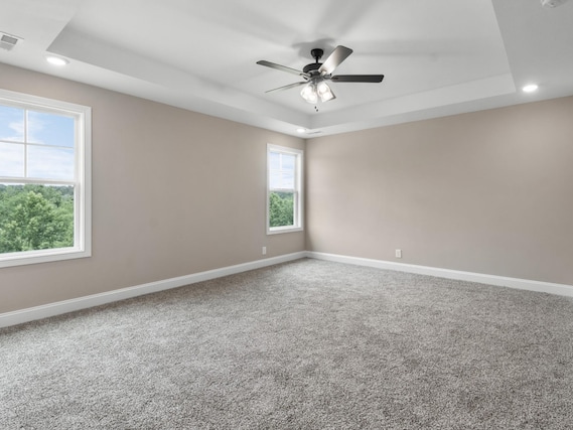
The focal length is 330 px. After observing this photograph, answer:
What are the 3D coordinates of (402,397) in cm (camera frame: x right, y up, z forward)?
(69, -108, 192)

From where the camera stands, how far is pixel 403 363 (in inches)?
91.7

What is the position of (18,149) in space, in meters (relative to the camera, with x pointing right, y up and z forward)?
(-2.59, 0.63, 3.27)

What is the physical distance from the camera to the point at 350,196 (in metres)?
5.87

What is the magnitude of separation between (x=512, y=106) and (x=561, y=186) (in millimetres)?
1188

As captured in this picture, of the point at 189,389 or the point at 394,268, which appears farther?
the point at 394,268

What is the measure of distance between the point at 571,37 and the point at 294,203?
4.64 meters

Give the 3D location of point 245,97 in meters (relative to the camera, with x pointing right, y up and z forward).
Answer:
(-0.57, 1.63, 4.58)

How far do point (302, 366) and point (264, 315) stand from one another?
1076 millimetres

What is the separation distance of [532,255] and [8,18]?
5729 mm

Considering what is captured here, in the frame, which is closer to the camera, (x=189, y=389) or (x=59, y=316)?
(x=189, y=389)

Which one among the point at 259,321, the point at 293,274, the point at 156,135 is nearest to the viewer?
the point at 259,321

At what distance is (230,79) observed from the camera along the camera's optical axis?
407 centimetres

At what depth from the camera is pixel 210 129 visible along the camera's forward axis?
4.84 metres

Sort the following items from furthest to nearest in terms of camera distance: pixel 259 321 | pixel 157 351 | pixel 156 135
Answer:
pixel 156 135, pixel 259 321, pixel 157 351

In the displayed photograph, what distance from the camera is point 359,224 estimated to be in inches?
227

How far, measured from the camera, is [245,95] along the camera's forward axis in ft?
15.0

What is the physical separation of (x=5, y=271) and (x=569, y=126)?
20.4 ft

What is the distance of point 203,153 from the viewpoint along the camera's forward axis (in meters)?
4.76

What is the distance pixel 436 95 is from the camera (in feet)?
14.1

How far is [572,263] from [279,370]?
12.6 ft

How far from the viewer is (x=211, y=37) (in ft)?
9.99
